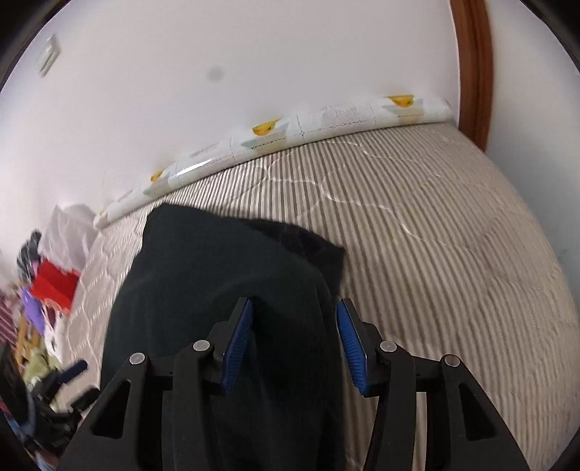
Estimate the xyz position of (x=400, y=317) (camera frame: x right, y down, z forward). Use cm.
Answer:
(9.3, 6.7, 16.3)

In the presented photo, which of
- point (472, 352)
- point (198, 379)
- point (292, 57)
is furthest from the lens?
point (292, 57)

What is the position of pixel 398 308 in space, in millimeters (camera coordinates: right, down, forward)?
(92, 61, 168)

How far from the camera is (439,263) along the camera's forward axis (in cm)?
17.9

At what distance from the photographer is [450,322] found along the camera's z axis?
144 millimetres

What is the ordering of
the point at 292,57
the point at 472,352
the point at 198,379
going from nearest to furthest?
the point at 198,379
the point at 472,352
the point at 292,57

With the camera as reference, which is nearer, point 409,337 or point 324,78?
point 409,337

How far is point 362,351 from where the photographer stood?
71mm

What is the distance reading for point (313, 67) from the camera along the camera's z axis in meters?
0.30

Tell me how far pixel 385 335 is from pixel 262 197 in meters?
0.23

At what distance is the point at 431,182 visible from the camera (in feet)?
0.78

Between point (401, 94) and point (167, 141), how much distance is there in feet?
1.49

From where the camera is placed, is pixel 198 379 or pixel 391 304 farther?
pixel 391 304

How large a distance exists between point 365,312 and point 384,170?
0.626 ft

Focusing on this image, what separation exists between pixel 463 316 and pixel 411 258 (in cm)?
7.7

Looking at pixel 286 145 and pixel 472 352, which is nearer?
pixel 472 352

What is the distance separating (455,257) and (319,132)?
0.909 feet

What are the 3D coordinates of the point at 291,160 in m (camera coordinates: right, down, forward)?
(0.003, -0.119, 0.345)

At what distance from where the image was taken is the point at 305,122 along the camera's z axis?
34.2 centimetres

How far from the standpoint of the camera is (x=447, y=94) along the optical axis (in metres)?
0.30

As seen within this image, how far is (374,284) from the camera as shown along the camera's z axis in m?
0.19

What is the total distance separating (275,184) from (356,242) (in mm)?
154

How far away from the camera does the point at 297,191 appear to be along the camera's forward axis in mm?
296
